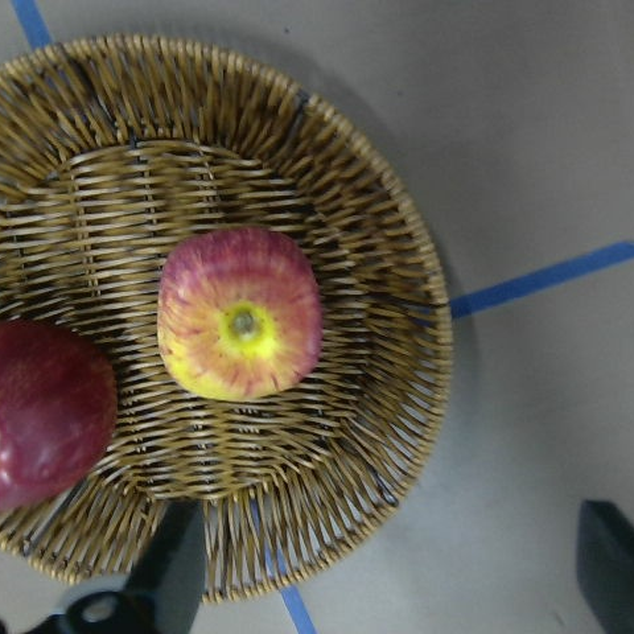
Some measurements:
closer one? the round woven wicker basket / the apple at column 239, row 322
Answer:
apple
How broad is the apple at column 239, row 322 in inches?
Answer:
2.6
